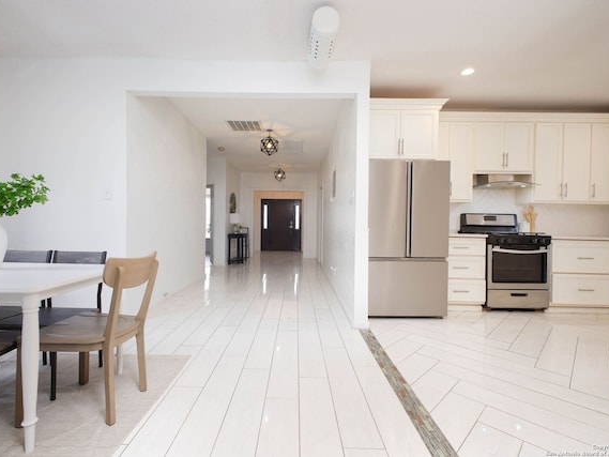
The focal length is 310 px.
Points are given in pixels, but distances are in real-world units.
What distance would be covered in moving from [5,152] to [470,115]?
5051mm

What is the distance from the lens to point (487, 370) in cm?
219

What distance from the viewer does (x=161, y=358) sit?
2.21m

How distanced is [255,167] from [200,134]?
3.23m

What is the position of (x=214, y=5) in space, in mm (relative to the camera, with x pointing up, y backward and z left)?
(1608, -2196, 651)

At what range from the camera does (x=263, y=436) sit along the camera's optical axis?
4.73 feet

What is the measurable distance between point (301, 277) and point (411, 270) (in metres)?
2.73

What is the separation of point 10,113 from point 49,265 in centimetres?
201

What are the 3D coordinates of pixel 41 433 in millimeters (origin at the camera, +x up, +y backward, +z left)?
(-972, -1409, 1245)

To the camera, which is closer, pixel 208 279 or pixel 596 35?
pixel 596 35

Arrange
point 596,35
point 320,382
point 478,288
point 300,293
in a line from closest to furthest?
point 320,382 → point 596,35 → point 478,288 → point 300,293

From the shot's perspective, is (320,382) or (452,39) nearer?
(320,382)

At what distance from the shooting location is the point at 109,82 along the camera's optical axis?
9.56ft

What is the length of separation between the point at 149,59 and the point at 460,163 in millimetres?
3646

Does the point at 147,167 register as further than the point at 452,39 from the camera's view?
Yes

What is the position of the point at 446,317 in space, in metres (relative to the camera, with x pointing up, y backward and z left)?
(-0.99, -3.46, -1.58)

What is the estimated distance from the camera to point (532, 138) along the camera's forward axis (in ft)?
12.8

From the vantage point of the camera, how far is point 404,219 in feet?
10.8

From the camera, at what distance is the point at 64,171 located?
2.91 metres

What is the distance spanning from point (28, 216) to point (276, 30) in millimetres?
2889

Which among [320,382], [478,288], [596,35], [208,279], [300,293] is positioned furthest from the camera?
[208,279]

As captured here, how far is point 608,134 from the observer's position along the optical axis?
392 centimetres

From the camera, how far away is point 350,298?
125 inches
